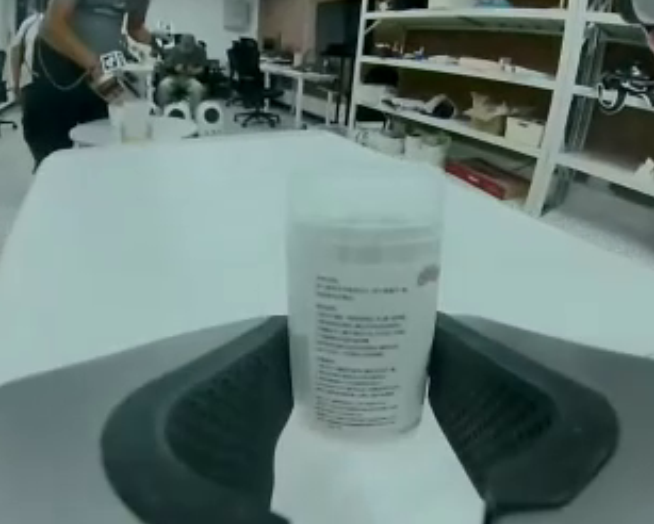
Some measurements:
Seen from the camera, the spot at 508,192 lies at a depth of 2.200 m.
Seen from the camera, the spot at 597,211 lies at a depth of 2.073 m.
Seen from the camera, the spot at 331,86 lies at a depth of 4.284 m.
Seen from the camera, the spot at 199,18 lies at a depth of 5.305 m.
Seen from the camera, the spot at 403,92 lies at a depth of 3.470 m.
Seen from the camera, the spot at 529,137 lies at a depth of 1.842 m.
